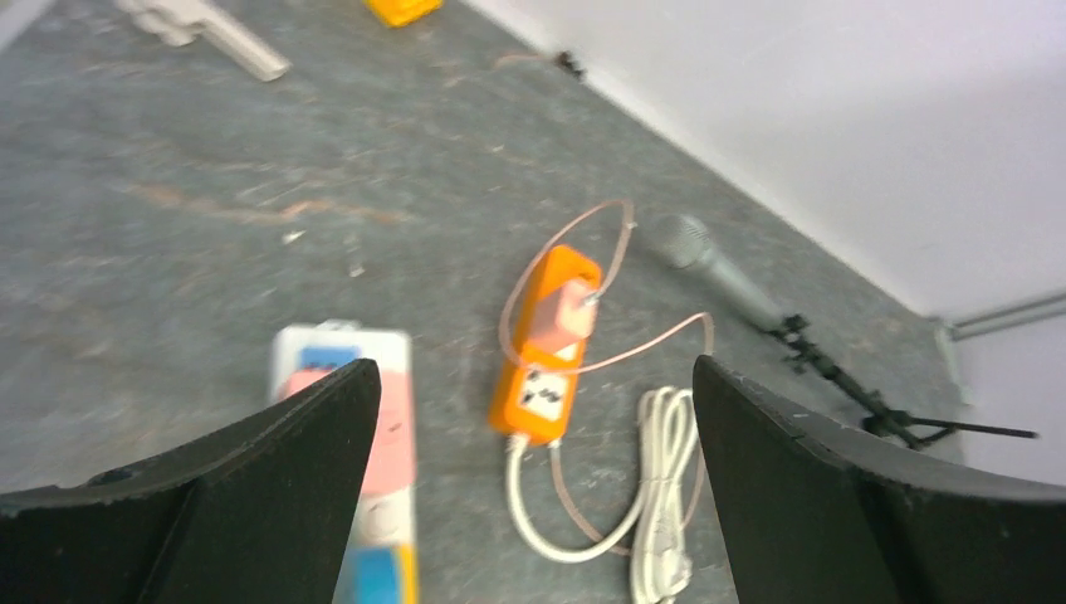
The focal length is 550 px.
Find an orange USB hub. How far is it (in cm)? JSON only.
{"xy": [531, 405], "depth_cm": 38.7}
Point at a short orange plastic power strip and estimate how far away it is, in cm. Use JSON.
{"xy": [567, 263], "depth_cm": 45.2}
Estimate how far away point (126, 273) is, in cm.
31.0
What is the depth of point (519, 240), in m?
0.473
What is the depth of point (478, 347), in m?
0.416
